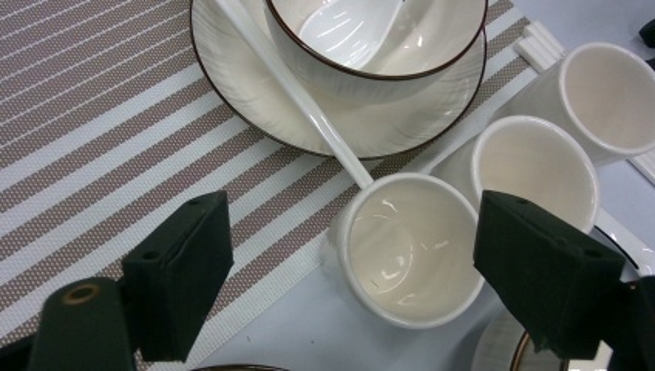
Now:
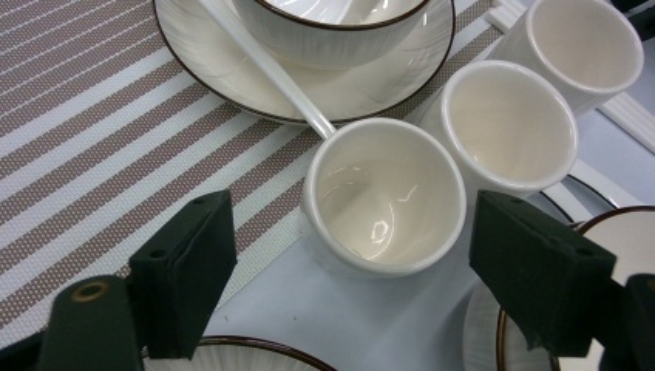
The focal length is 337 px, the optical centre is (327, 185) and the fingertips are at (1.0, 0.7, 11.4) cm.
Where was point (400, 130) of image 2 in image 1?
[432, 186]
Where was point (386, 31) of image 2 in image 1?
[424, 80]
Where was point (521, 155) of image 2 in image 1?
[541, 200]
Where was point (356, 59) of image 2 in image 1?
[389, 99]
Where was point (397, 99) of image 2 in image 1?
[425, 136]
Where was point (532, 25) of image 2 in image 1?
[564, 80]
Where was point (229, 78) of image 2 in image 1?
[258, 102]
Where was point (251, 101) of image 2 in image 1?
[278, 130]
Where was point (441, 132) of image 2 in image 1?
[467, 178]
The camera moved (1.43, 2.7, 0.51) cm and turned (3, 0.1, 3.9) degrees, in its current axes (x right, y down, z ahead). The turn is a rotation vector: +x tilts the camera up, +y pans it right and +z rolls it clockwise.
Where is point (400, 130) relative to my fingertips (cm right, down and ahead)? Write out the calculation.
Same point in image 1: (432, 186)
Lens distortion: small
Corrected for the turn = (432, 186) rotated by (-3, -0.1, -3.9) degrees = (432, 197)
Parallax in y = 197 - 130 = 67 px
Pixels from centre = 197 - 185 = 12 px
Depth = (focal length × move down - pixels from centre × move ahead) / parallax = (337 × 2.7 - 12 × 0.51) / 67 = (909.9 - 6.12) / 67 = 903.78 / 67 = 13.5 cm
Right of the camera = (x - centre x) × depth / focal length = (400 - 327) × 13.5 / 337 = 2.9 cm
Down from the camera = (y - centre y) × depth / focal length = (130 - 185) × 13.5 / 337 = -2.2 cm
Offset = (right, down, depth) - fingertips = (2.9, -2.2, 13.5) - (1.0, 0.7, 11.4) = (1.9, -2.9, 2.1) cm
Between the fingers? no
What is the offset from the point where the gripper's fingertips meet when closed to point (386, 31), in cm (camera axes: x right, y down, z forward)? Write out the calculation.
Same point in image 1: (424, 80)
Lens distortion: small
Corrected for the turn = (424, 80) rotated by (-3, -0.1, -3.9) degrees = (415, 93)
Parallax in y = 93 - 31 = 62 px
Pixels from centre = 93 - 185 = -92 px
Depth = (focal length × move down - pixels from centre × move ahead) / parallax = (337 × 2.7 - (-92) × 0.51) / 62 = (909.9 - (-46.92)) / 62 = 956.82 / 62 = 15.4 cm
Right of the camera = (x - centre x) × depth / focal length = (386 - 327) × 15.4 / 337 = 2.7 cm
Down from the camera = (y - centre y) × depth / focal length = (31 - 185) × 15.4 / 337 = -7.0 cm
Offset = (right, down, depth) - fingertips = (2.7, -7.0, 15.4) - (1.0, 0.7, 11.4) = (1.7, -7.7, 4.0) cm
Between the fingers? no
